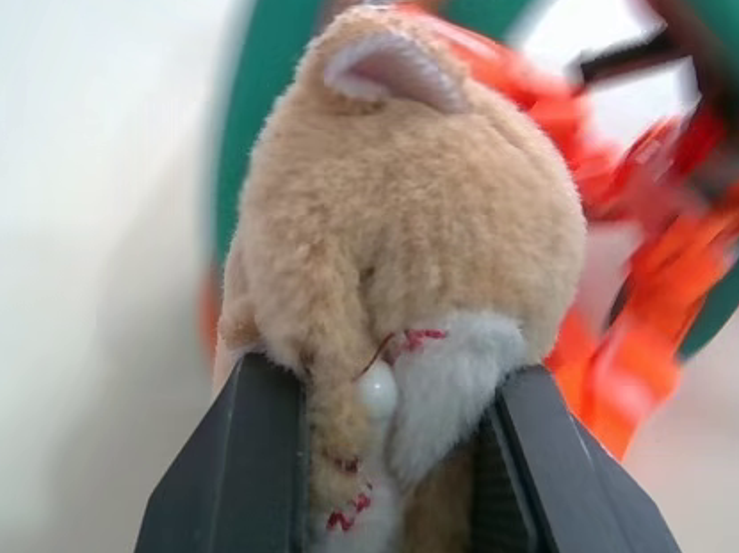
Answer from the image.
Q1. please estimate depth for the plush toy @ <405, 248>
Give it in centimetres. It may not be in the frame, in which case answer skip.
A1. About 7.5cm.

